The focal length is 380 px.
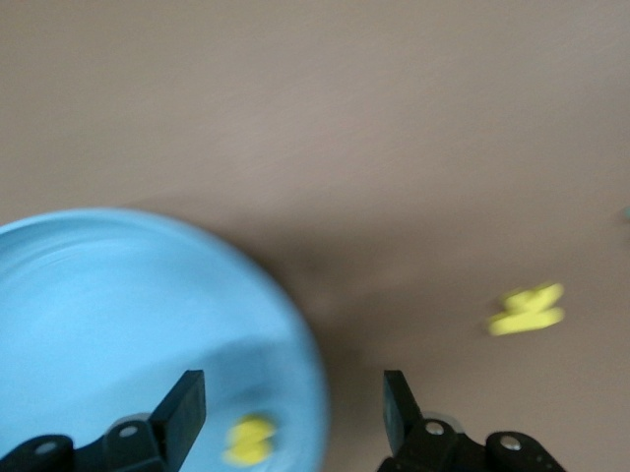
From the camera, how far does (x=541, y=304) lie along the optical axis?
20.0 cm

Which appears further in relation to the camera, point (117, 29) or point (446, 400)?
point (446, 400)

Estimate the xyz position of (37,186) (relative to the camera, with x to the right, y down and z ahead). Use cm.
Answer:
(-13.5, -2.6, 18.2)

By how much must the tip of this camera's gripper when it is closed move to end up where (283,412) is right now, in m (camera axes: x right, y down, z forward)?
(-0.007, 0.025, 0.027)

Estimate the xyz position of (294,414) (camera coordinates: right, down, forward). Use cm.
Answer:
(-1.2, 8.6, 18.8)

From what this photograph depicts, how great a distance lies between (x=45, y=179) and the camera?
7.14 inches

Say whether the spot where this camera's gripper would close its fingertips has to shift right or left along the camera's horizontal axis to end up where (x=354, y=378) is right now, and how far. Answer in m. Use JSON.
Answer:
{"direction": "right", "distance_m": 0.030}

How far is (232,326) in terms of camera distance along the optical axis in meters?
0.19

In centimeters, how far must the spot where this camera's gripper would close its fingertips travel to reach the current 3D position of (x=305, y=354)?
1.8

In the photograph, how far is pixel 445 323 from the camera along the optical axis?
204mm

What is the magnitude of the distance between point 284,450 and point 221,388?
0.04 meters

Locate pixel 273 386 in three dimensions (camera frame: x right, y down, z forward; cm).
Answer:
(-2.3, 7.4, 19.1)

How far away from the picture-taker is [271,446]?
195 millimetres

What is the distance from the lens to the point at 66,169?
182 mm

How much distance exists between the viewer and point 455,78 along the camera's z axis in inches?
7.47

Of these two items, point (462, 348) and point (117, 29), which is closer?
point (117, 29)

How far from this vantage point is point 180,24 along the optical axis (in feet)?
0.58

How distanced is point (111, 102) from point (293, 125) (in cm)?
8.7

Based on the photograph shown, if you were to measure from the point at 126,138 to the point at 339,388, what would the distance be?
0.17 metres

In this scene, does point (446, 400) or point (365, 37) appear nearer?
point (365, 37)

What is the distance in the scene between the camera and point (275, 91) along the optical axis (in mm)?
184

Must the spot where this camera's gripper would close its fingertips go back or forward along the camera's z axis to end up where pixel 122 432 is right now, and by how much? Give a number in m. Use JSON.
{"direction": "back", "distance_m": 0.056}

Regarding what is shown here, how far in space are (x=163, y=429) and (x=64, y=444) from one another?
0.084 ft

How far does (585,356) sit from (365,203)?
0.15 m

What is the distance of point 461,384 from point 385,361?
0.05 meters
